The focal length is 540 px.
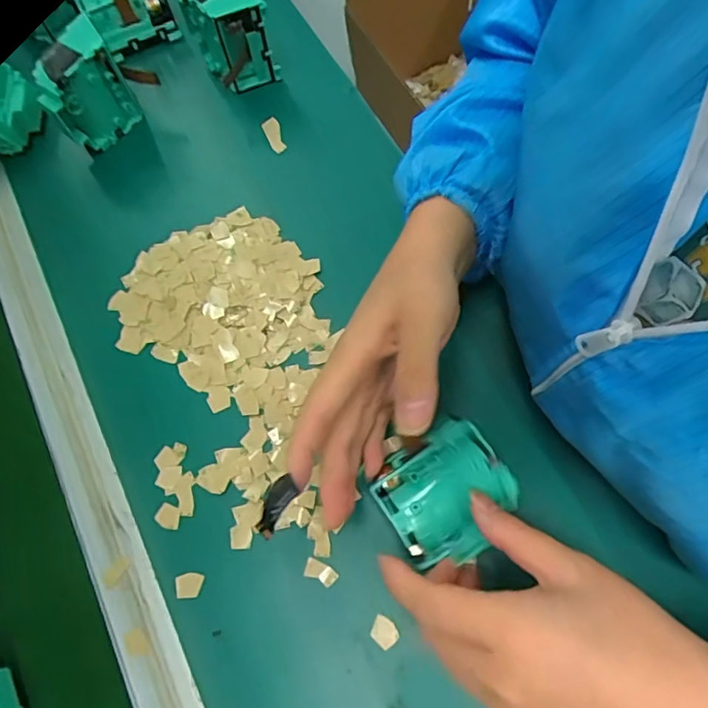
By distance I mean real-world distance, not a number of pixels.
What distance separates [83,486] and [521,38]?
40.9 cm

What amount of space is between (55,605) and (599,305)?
408 mm

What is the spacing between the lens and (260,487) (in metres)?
0.358

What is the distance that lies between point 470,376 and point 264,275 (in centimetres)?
17.5

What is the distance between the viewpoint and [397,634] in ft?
1.065

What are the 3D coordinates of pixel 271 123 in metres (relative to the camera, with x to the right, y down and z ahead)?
(-0.069, -0.192, 0.453)

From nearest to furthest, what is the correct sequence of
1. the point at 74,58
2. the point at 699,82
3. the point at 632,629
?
the point at 699,82 < the point at 632,629 < the point at 74,58

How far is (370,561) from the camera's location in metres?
0.342

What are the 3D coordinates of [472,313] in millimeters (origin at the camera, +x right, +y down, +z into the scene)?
(88, -30, 404)

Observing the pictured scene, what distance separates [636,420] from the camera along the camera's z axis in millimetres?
235

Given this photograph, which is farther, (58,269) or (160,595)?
(58,269)

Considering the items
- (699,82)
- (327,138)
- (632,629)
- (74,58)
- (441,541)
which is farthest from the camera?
(327,138)

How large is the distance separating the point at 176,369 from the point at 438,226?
0.692ft

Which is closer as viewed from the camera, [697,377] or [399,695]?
[697,377]

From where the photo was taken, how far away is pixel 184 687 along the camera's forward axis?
0.322 meters

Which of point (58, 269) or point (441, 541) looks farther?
point (58, 269)

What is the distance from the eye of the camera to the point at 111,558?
35.0 cm

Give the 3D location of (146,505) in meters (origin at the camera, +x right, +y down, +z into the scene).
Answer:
(-0.138, 0.101, 0.360)

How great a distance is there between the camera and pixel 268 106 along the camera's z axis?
46.1 centimetres

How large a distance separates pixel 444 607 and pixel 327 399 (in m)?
0.115

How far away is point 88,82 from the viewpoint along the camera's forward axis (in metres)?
0.406

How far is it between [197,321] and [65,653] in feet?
0.781

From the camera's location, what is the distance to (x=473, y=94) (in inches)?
13.45
